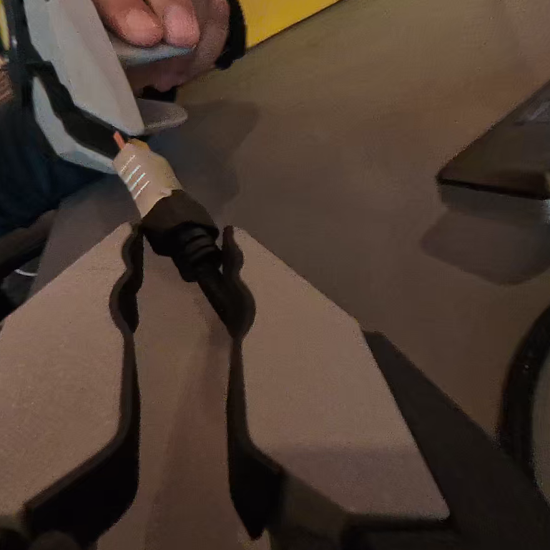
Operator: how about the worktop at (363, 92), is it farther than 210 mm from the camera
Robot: Yes.
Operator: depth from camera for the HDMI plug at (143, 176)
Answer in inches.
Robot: ~5.8 in.
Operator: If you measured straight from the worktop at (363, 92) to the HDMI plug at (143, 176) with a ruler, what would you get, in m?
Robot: ~0.185 m.
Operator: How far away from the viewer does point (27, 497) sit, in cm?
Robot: ~6.0 cm.
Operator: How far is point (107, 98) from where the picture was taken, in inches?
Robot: ~6.1 in.
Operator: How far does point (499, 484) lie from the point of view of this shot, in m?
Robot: ~0.075 m.
